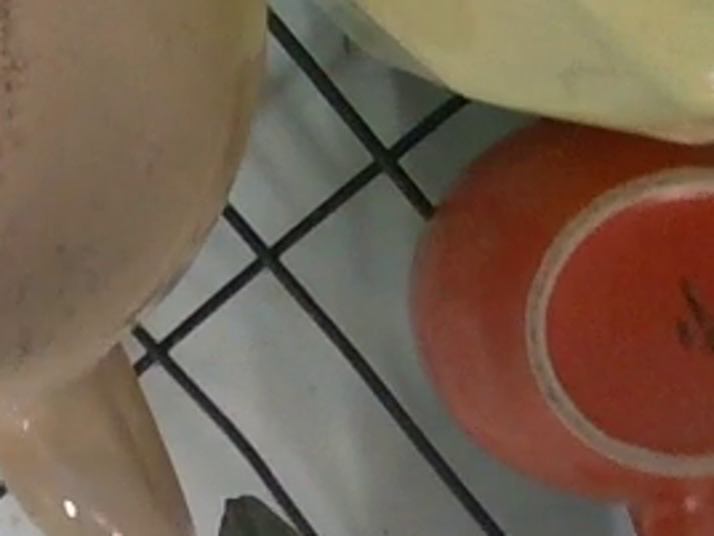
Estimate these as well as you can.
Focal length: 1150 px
In this image, the depth of pixel <550, 278> is roughly 156 mm.
The distance from the camera to pixel <113, 257> comes out to 120 mm.
Pixel <606, 97> has a depth from the camera of 112 mm.
The depth of pixel <499, 198> is 176 mm.
The direct distance between pixel <606, 97> and pixel <590, 33> works out to 10 mm.
The estimated depth of pixel <590, 33> from the camera is 104 mm.
The distance between the lens and pixel <659, 201> is 155 mm.
From where the picture was taken, pixel <659, 57> is about 100 mm away.
